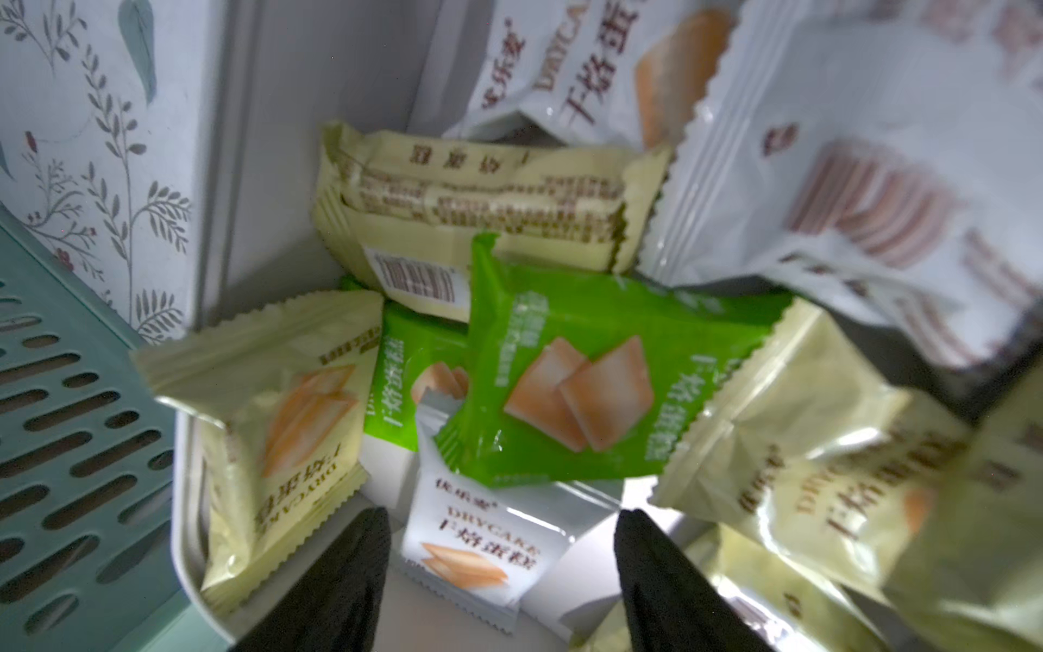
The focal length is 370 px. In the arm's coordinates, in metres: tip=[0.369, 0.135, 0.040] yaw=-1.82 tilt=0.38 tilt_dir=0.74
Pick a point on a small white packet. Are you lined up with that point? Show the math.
Small white packet: at (479, 541)
Spot straight below the gripper: (508, 526)
Offset right in the picture: about -0.010 m
Offset up in the picture: about -0.011 m
Picture right, in the arm's axes = (cos(yaw), sin(yaw)) = (cos(-1.82), sin(-1.82)) = (-0.247, -0.969)
Picture up, in the arm's axes = (-sin(yaw), cos(yaw)) = (0.969, -0.247)
Move = offset right * picture right + offset up * picture up = -0.010 * (-0.247, -0.969) + (-0.011) * (0.969, -0.247) = (-0.008, 0.012) m
Target = tip + move = (0.369, 0.135) + (-0.008, 0.012) = (0.361, 0.147) m
Length of the move = sqrt((-0.008)^2 + 0.012^2) = 0.014 m
Lined up (within 0.02 m)? 0.014 < 0.02, so yes
